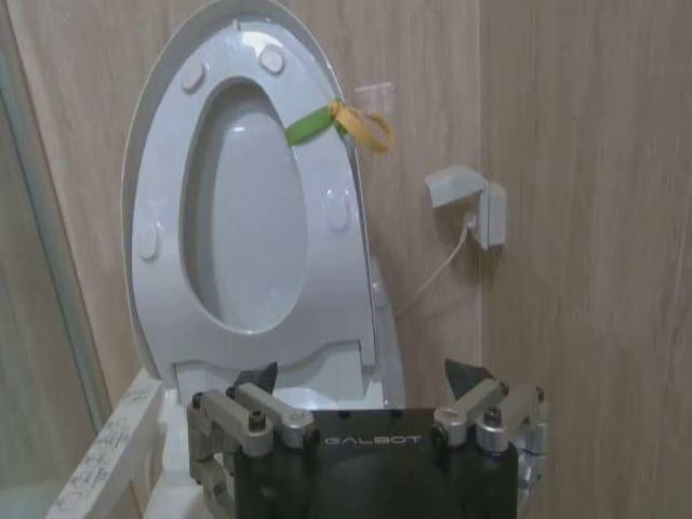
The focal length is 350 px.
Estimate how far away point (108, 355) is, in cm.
98.4
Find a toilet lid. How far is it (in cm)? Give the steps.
Location: (243, 229)
Endpoints: (124, 200), (357, 176)
Size in pixels = sqrt((357 - 124)**2 + (200 - 176)**2) = 234 px
Actual size ~ 36.4 cm
Distance = focal length * actual size / size in pixels = 350 * 36.4 / 234 = 54.4 cm
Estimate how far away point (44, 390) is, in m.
0.909
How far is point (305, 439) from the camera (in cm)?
13.4
